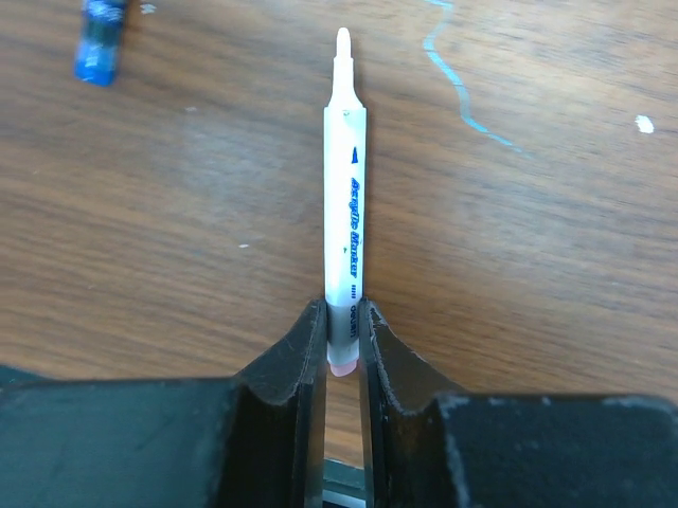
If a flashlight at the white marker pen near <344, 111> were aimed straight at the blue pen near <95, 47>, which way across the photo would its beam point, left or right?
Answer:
left
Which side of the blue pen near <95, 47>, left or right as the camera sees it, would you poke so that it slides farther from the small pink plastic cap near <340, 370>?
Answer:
right
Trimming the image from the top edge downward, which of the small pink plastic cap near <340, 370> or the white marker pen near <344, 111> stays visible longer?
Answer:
the small pink plastic cap
